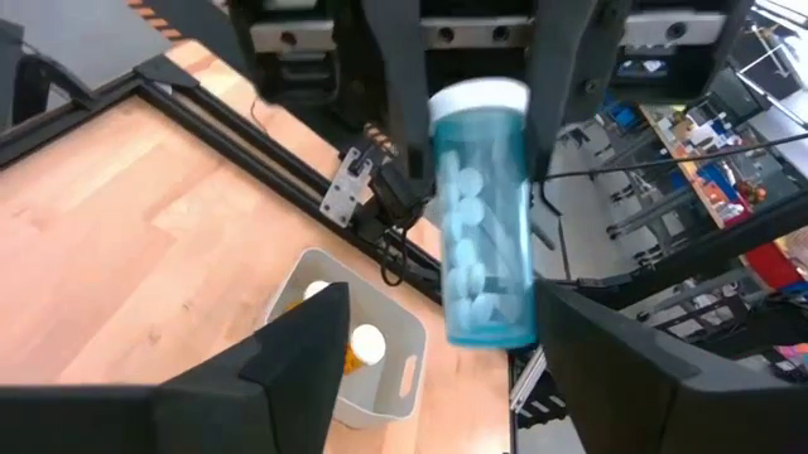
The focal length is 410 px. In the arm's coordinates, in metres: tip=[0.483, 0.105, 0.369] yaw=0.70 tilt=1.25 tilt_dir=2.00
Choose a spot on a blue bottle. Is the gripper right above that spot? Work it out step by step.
Blue bottle: at (481, 216)
Where the gripper would land: (444, 301)
Gap right in the picture ≈ -0.007 m, ignoring height (the point only appears right of the landing spot because of the viewpoint)
Gap up in the picture ≈ 0.009 m
Picture right, in the arm's axes = (cos(yaw), sin(yaw)) = (cos(0.70), sin(0.70)) = (0.765, 0.644)
Picture up, in the arm's axes = (-sin(yaw), cos(yaw)) = (-0.644, 0.765)
Move = gap right * picture right + gap up * picture up = -0.007 * (0.765, 0.644) + 0.009 * (-0.644, 0.765) = (-0.011, 0.002) m
New position = tip + move = (0.483, 0.105) + (-0.011, 0.002) = (0.472, 0.107) m
Distance to move = sqrt((-0.011)^2 + 0.002^2) = 0.011 m
Lined up (within 0.02 m)? 0.011 < 0.02, so yes
